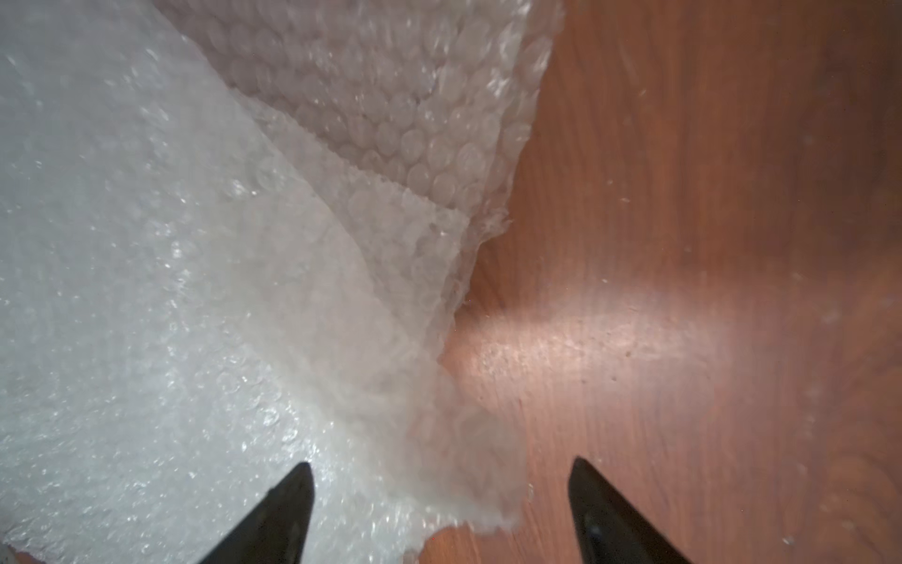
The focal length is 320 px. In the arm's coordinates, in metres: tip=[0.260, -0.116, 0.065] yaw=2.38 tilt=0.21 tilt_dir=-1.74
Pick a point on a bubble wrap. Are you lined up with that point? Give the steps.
Bubble wrap: at (148, 371)
Going straight down, the gripper lands at: (459, 367)
Gap right in the picture ≈ -0.146 m
Gap up in the picture ≈ -0.002 m
Picture right, in the arm's axes = (cos(yaw), sin(yaw)) = (cos(2.38), sin(2.38)) = (-0.724, 0.690)
Picture up, in the arm's axes = (-sin(yaw), cos(yaw)) = (-0.690, -0.724)
Move = gap right × picture right + gap up × picture up = -0.146 × (-0.724, 0.690) + (-0.002) × (-0.690, -0.724) = (0.107, -0.099) m
Goal = tip + move = (0.260, -0.116) + (0.107, -0.099) = (0.367, -0.215) m
Distance to move = √(0.107² + (-0.099)²) = 0.146 m
Lined up (within 0.02 m)? 0.146 ≥ 0.02, so no
